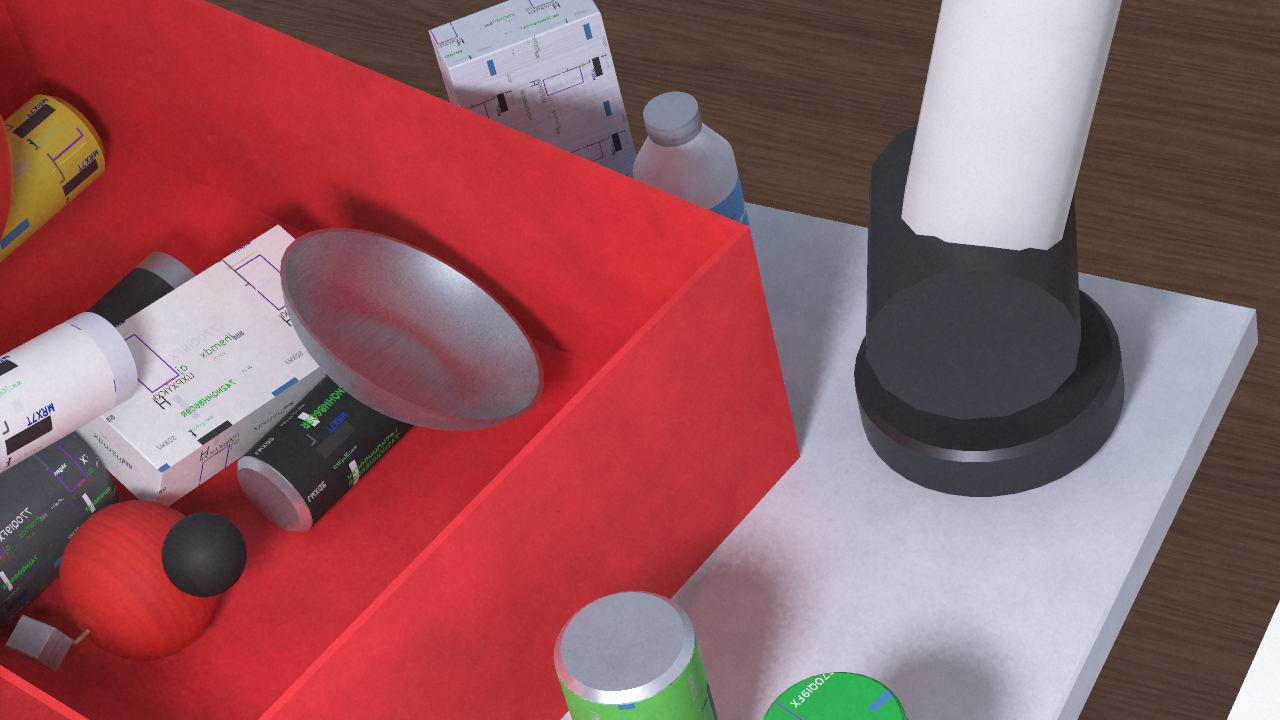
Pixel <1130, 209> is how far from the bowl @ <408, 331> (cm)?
145 centimetres
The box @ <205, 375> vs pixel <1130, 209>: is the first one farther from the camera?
nope
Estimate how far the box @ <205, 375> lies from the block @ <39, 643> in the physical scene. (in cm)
18 centimetres
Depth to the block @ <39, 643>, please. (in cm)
157 centimetres
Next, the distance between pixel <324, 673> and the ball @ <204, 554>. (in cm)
18 centimetres
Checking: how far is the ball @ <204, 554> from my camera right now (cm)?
154 centimetres
